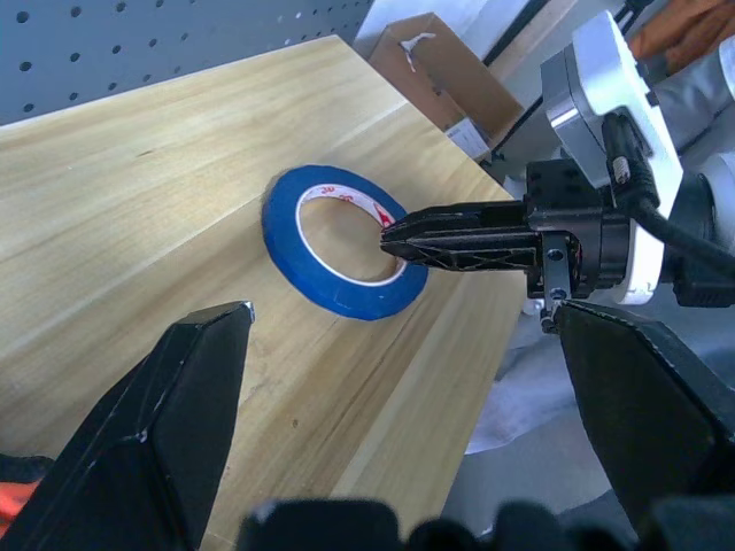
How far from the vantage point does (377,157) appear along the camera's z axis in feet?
1.167

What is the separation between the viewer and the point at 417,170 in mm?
375

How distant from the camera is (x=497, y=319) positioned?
327mm

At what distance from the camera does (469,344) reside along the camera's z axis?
0.298 metres

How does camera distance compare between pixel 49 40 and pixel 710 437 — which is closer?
pixel 710 437

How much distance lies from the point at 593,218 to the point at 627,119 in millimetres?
46

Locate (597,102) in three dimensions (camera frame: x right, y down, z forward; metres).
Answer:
(0.071, -0.054, 0.139)

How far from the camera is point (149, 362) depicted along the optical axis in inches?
2.79

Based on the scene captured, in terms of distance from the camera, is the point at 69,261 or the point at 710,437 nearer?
the point at 710,437

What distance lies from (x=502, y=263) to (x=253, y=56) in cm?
26.0

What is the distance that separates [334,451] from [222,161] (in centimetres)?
17.9

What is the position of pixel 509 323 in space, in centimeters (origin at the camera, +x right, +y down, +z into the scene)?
(10.4, 3.4, 33.2)

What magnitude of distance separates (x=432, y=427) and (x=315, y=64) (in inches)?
12.14

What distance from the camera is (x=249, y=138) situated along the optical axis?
296 mm

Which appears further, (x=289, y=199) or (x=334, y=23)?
(x=334, y=23)

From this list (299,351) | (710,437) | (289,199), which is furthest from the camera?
(289,199)

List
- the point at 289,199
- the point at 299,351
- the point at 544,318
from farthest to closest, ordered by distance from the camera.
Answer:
the point at 289,199 > the point at 299,351 > the point at 544,318

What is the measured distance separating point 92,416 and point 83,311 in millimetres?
151

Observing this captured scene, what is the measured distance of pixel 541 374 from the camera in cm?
62.7

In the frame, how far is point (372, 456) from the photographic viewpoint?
0.222 metres

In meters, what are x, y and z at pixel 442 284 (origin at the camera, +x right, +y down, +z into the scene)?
(0.052, 0.005, 0.315)

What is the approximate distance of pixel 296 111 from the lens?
1.102 ft

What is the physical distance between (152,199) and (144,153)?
32 mm
